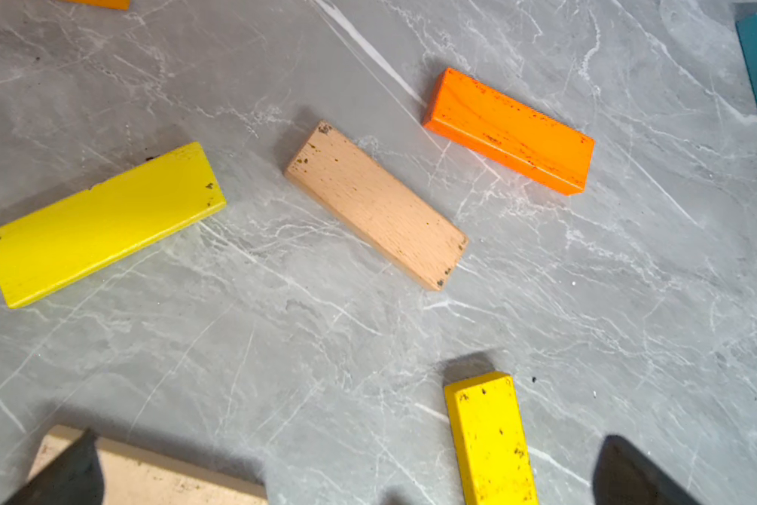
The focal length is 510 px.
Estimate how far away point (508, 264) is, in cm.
26.0
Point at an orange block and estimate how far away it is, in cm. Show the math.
Position in the image: (476, 116)
Opposite edges: (435, 96), (588, 169)
Span in the image = sqrt((588 - 435)**2 + (169 - 96)**2) = 170 px
Real span ~ 8.9 cm
Distance = focal length * real span / span in the image = 510 * 8.9 / 170 = 26.7 cm
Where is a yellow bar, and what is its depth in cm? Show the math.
Position in the image: (44, 251)
Opposite edges: (87, 189), (119, 258)
Span in the image = sqrt((119 - 87)**2 + (258 - 189)**2) = 76 px
Real span ~ 2.9 cm
Distance = focal length * real span / span in the image = 510 * 2.9 / 76 = 19.5 cm
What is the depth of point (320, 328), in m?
0.232
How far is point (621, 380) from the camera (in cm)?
26.4
